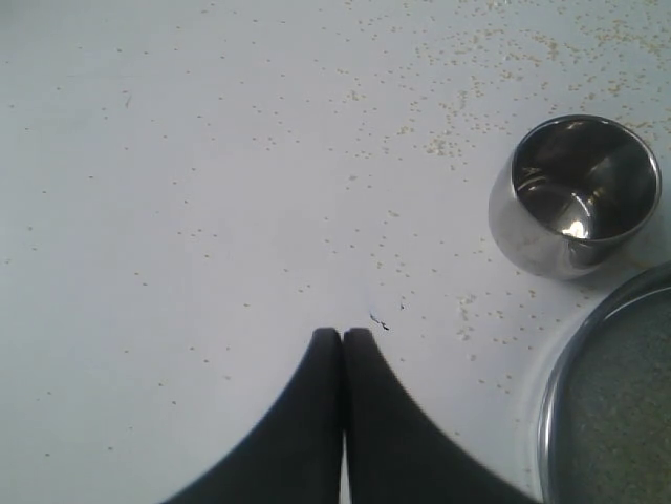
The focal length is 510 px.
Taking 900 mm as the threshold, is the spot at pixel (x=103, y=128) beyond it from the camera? no
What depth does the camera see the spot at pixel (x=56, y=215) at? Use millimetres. 364 mm
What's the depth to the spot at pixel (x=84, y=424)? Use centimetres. 30.8 cm
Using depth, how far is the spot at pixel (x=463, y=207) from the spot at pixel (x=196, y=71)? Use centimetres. 22.7 cm
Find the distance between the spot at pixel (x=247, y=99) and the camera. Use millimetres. 382 mm
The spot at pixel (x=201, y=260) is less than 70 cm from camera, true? yes
